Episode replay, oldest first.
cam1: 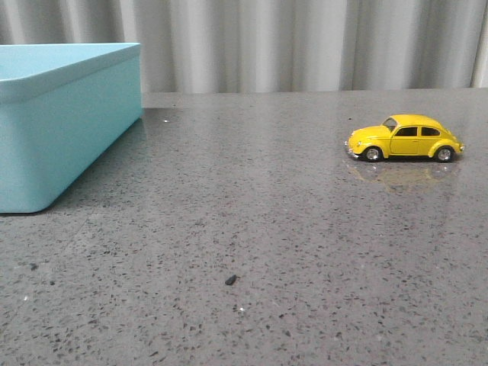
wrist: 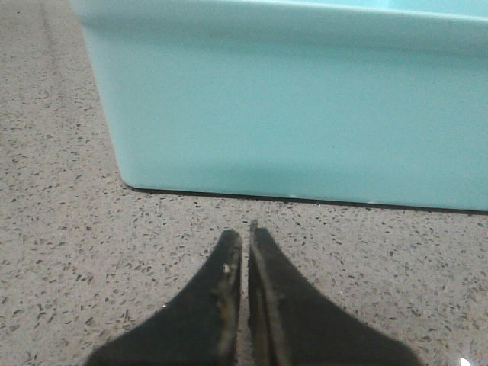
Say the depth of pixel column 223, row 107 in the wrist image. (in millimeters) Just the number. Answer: 166
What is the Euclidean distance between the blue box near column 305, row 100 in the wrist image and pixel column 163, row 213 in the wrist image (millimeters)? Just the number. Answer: 91
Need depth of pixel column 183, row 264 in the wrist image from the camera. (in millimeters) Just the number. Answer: 167
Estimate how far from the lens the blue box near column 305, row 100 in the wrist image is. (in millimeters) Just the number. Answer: 163
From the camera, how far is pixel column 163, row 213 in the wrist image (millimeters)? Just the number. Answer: 192
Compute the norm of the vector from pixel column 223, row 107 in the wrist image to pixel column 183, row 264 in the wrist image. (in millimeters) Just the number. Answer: 72
